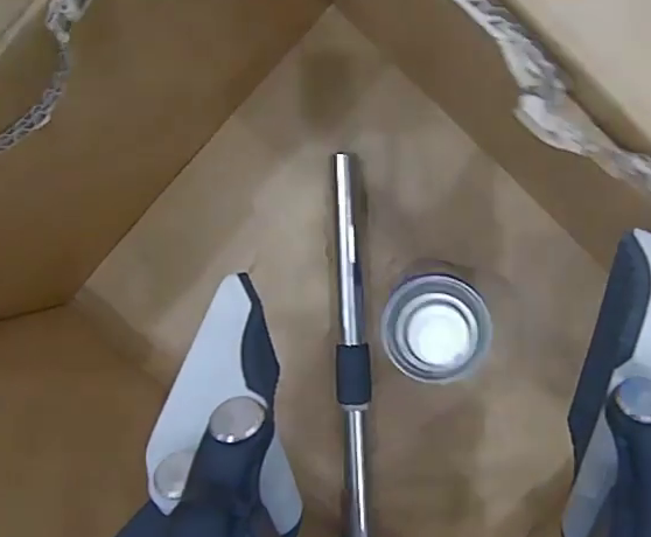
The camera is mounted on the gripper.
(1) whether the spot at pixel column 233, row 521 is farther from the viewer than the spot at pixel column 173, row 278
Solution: No.
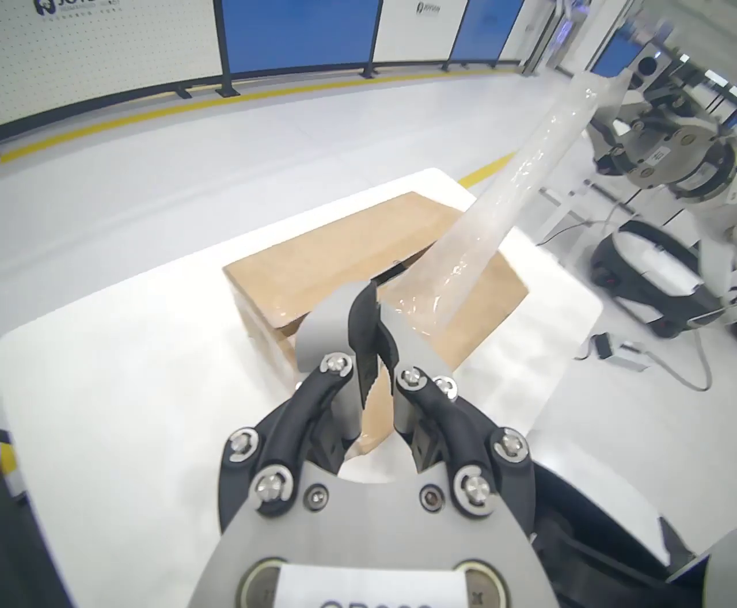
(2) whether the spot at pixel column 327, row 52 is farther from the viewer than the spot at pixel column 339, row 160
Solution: Yes.
